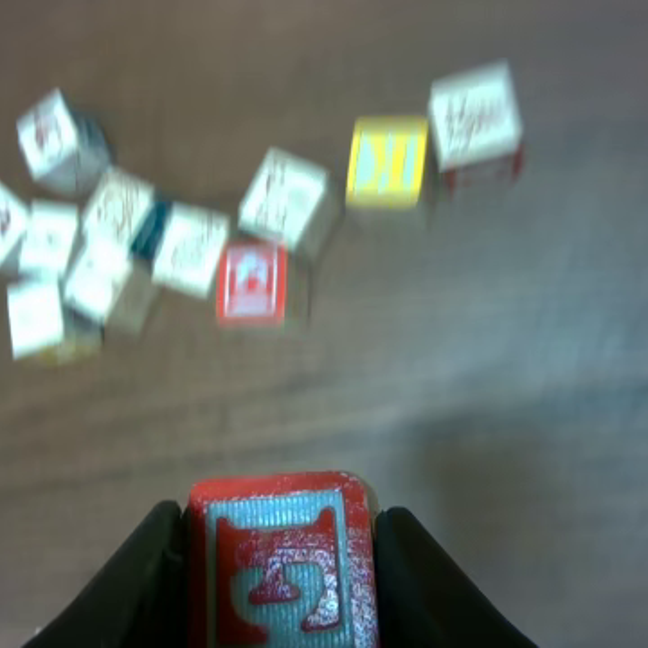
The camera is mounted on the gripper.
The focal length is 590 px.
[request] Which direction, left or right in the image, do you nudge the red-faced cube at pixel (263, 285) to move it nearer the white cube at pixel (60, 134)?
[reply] left
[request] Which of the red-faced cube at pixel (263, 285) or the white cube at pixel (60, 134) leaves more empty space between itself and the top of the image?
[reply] the red-faced cube
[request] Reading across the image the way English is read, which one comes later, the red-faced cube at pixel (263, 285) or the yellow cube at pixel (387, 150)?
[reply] the yellow cube
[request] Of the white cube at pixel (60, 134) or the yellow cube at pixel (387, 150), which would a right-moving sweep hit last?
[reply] the yellow cube
